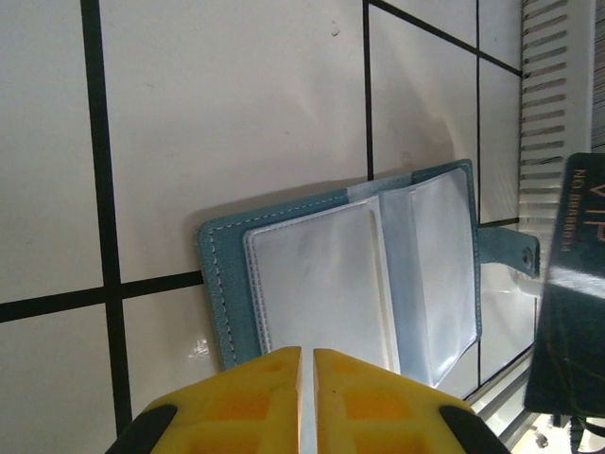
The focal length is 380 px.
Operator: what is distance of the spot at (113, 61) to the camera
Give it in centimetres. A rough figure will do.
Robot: 9 centimetres
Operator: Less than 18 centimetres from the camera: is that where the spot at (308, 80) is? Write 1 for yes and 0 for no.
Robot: 1
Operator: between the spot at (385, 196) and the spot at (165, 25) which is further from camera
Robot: The spot at (385, 196)
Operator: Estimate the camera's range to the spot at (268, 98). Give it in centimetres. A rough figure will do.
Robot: 12 centimetres
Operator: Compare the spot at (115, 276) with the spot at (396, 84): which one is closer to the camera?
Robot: The spot at (115, 276)
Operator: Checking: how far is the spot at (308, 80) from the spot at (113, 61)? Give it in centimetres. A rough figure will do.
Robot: 6 centimetres
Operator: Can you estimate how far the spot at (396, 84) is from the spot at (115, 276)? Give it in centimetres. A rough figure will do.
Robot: 13 centimetres
